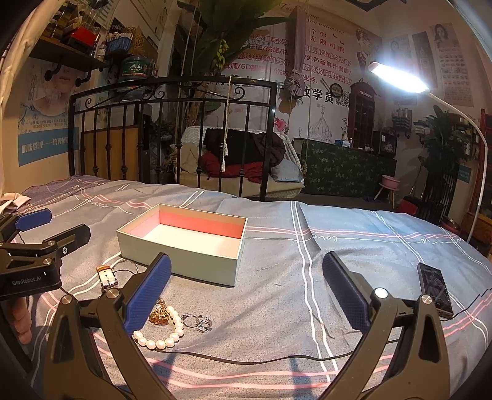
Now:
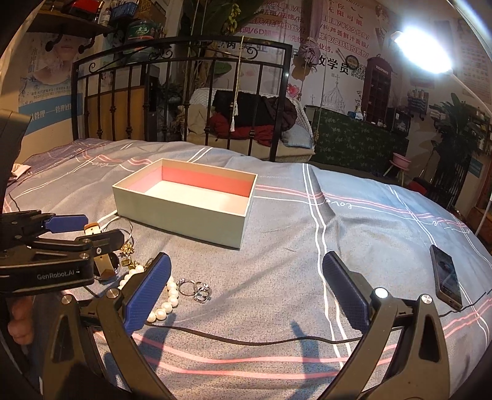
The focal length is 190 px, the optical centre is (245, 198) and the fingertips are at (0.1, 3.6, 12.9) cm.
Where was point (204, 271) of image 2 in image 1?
[203, 306]
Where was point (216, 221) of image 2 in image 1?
[212, 263]
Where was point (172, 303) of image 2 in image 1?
[178, 334]
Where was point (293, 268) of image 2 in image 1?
[281, 301]
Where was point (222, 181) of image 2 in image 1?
[215, 224]
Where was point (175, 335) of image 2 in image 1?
[183, 358]
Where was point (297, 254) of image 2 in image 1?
[285, 289]
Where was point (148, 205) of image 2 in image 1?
[150, 249]
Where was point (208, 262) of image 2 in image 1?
[207, 298]
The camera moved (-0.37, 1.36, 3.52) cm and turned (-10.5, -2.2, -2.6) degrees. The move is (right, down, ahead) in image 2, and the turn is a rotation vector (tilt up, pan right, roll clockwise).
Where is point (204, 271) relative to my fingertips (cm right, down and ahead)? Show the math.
In image 1: (203, 306)
Lens distortion: too large to triangulate
Depth: about 18.8 cm
Right of the camera: about -4.4 cm
Down from the camera: about 7.7 cm
Offset = (right, down, depth) - fingertips = (-4.4, 7.7, 18.8) - (0.1, 3.6, 12.9) = (-4.5, 4.1, 5.9) cm
Is that point where the fingertips would close? no
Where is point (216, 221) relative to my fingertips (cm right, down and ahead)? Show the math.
In image 1: (212, 263)
Lens distortion: small
Corrected for the turn = (212, 263) rotated by (10.5, 2.2, 2.6) degrees = (219, 224)
Shift in x = 219 - 216 = 3 px, too small to triangulate
Depth: about 21.8 cm
Right of the camera = (x - centre x) * depth / focal length = (216 - 245) * 21.8 / 190 = -3.3 cm
Down from the camera = (y - centre y) * depth / focal length = (221 - 198) * 21.8 / 190 = 2.6 cm
Offset = (right, down, depth) - fingertips = (-3.3, 2.6, 21.8) - (0.1, 3.6, 12.9) = (-3.4, -1.0, 8.9) cm
Is that point where the fingertips would close? no
